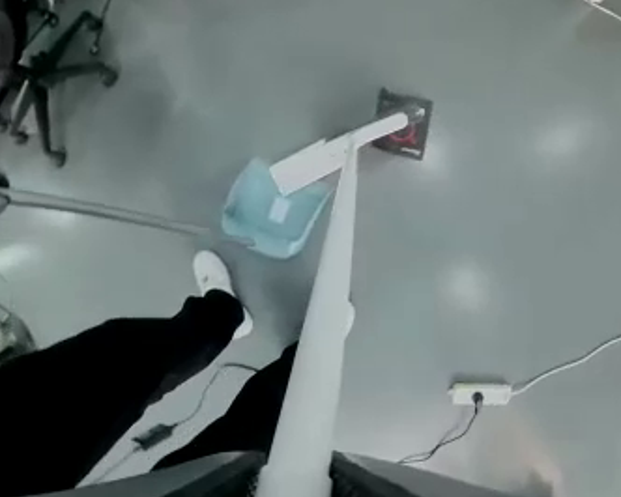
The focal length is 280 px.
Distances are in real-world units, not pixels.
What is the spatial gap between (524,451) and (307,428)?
3.906ft

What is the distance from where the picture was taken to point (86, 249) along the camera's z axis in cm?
96.9

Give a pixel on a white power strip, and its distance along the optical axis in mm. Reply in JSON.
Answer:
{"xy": [477, 391], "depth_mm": 731}

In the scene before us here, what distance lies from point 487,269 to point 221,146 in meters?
0.871

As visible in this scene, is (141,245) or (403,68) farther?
(141,245)

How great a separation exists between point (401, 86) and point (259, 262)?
665 mm

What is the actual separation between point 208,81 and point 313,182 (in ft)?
1.654

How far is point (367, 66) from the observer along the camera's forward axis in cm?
79.5

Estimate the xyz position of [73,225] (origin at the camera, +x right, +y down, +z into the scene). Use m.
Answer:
(-0.982, -0.143, 0.979)

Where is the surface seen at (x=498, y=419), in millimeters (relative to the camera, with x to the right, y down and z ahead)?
(649, 538, 743)

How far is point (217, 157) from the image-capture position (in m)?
0.867

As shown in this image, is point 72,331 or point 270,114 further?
point 72,331

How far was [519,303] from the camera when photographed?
0.736 metres

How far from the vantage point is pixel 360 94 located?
0.799 meters

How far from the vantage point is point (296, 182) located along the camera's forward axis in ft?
2.638

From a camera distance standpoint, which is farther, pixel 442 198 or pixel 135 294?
pixel 135 294

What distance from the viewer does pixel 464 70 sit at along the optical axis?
2.474 ft

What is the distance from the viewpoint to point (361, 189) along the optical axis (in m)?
0.803
